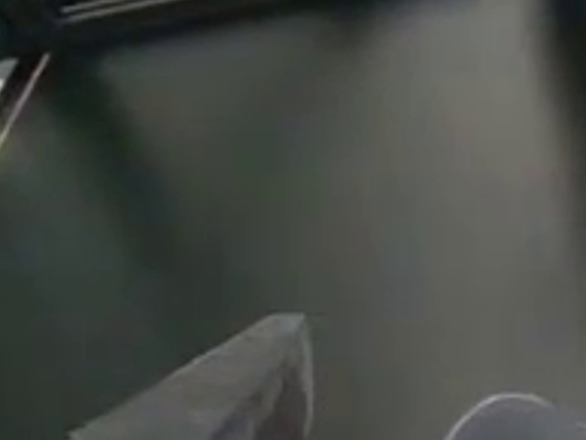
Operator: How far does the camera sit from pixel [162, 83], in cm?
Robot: 64.1 cm
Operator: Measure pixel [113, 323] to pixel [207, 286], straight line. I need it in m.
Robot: 0.047 m
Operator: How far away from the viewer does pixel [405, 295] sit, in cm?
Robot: 43.6 cm
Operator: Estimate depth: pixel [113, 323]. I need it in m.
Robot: 0.492 m
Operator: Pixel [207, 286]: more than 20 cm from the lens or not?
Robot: yes
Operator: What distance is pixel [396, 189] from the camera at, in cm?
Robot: 48.9 cm
